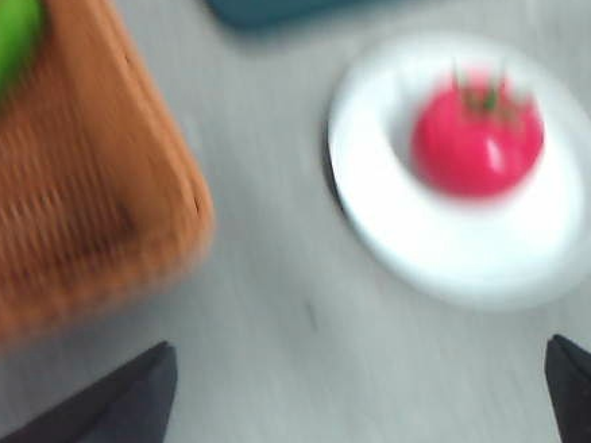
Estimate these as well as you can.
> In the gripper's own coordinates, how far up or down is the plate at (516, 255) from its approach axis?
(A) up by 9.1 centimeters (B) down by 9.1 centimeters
B
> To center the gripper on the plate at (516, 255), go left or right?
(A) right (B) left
A
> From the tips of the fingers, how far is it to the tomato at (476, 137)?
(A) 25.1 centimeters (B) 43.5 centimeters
A
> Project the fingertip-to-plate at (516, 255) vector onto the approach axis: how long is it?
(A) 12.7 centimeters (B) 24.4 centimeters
B
